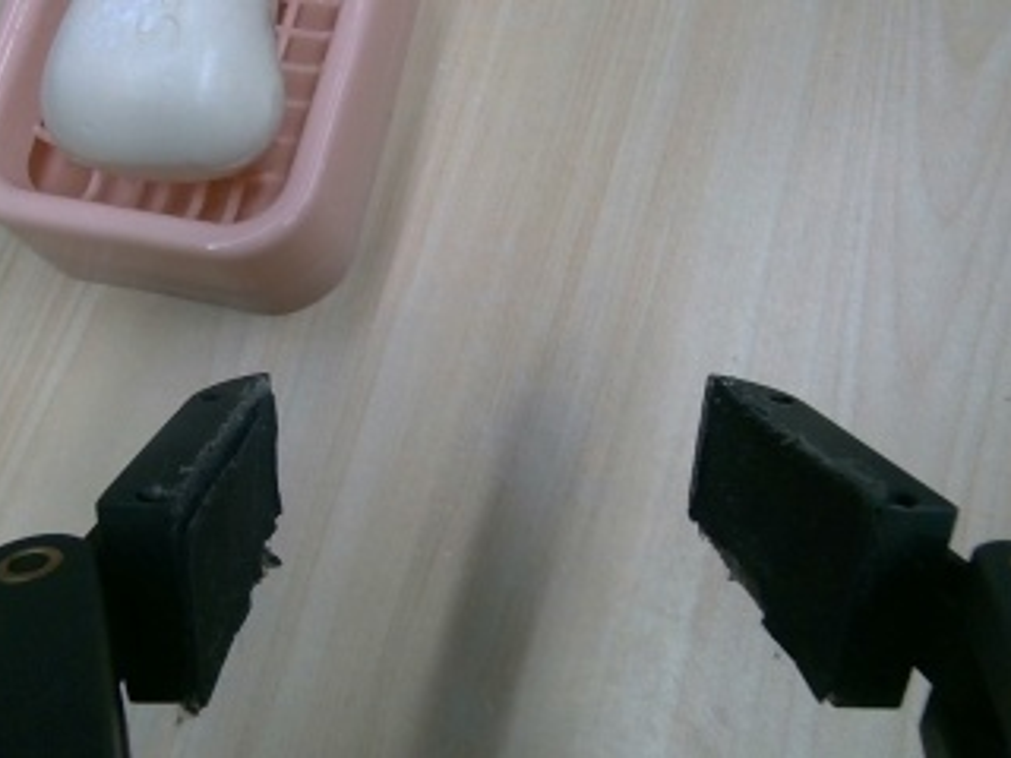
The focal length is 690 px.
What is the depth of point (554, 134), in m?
0.17
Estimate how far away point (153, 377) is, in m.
0.17
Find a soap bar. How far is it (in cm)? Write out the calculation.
Location: (162, 74)
Edges: (42, 90), (282, 90)
Span in pixels = 282 - 42 = 240 px
Actual span ≈ 4.8 cm
Distance from the camera = focal length × actual span / span in pixels = 690 × 4.8 / 240 = 13.8 cm
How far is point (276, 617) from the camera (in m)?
0.15
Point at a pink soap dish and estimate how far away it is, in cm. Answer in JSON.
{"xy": [238, 241], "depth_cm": 13.9}
